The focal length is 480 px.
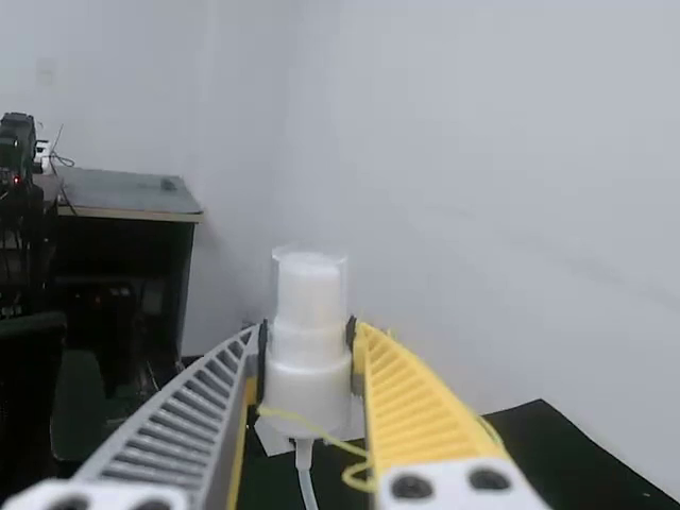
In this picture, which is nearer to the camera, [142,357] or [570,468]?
[570,468]

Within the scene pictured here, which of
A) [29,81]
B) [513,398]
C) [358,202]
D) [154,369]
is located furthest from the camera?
[154,369]

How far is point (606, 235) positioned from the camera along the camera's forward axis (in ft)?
2.44

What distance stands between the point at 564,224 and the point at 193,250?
1615mm

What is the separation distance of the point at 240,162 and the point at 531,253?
1.39 m

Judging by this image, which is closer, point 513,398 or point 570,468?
point 570,468

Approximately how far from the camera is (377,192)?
1.34 metres

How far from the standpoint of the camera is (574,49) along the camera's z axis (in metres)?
0.82

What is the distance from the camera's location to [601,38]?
0.77m

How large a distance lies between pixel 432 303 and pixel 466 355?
0.491 ft

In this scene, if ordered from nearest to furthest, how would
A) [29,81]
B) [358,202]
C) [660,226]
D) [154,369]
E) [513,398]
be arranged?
[660,226] → [513,398] → [358,202] → [29,81] → [154,369]

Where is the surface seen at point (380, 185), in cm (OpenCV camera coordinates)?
(14.4, -17.4, 133.3)

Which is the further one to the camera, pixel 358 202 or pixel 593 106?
pixel 358 202

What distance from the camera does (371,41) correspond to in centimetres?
141.7

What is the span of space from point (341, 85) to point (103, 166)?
3.361 ft

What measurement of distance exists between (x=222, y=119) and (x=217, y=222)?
0.43 m

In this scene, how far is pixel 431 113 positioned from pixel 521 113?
27.1cm

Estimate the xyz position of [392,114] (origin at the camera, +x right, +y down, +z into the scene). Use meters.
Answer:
(0.171, -0.361, 1.299)

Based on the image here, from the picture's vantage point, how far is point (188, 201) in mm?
2028

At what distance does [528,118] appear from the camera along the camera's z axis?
89.6 cm

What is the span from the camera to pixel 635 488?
0.66 metres

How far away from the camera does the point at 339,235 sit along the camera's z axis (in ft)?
5.04

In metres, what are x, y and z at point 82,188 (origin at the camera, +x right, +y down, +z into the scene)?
(-0.945, -0.230, 1.863)
